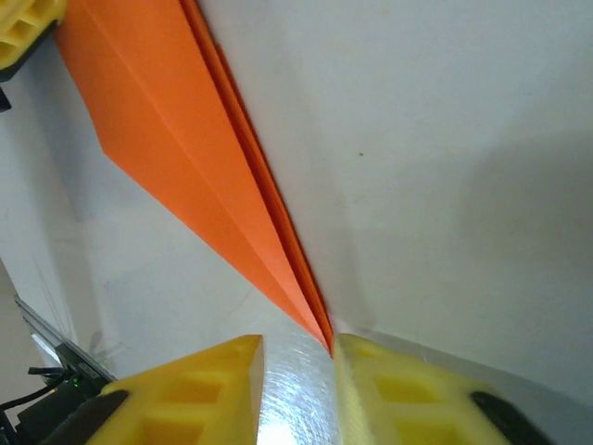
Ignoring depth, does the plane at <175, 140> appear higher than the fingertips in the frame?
yes
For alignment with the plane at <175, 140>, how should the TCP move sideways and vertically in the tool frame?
left 0.043m, then up 0.042m
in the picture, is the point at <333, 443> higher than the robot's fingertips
no
